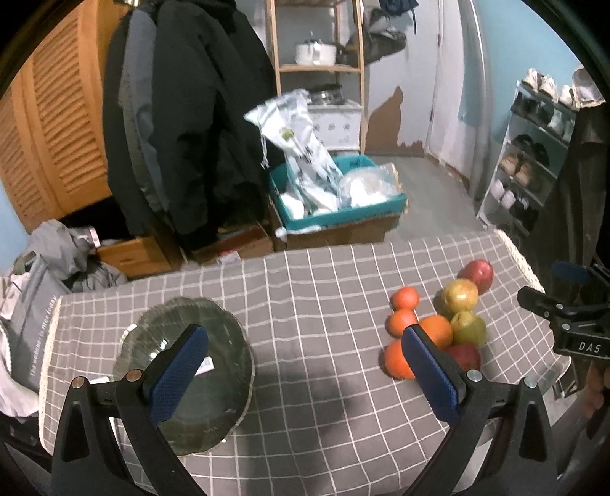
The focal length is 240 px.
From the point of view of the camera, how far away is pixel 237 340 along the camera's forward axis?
292 mm

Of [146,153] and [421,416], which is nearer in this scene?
[421,416]

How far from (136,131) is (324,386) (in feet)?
2.12

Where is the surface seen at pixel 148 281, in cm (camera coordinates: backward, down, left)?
(-39.0, 4.7, 30.9)

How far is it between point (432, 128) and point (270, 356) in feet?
6.61

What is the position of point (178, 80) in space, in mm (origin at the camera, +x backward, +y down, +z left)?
(-356, -399, 281)

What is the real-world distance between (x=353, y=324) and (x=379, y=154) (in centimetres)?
168.2

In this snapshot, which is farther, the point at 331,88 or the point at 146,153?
the point at 331,88

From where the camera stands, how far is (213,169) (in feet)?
1.96

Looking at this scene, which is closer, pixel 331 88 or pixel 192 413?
pixel 192 413

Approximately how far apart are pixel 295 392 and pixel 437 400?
0.24 metres

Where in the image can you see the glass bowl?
(228, 336)

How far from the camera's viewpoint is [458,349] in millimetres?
248

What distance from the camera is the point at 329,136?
72.1cm

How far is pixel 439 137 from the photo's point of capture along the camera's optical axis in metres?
1.48

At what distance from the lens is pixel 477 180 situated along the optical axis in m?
1.18

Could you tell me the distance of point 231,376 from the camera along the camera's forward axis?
0.29 m

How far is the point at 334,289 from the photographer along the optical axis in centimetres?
38.7
